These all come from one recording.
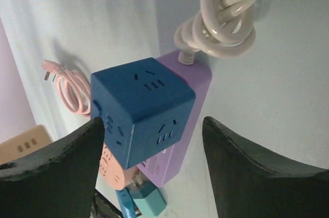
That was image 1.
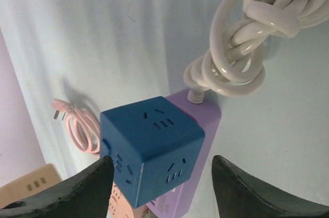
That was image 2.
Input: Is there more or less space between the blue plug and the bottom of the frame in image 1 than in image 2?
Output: More
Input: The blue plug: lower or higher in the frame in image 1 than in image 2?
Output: Higher
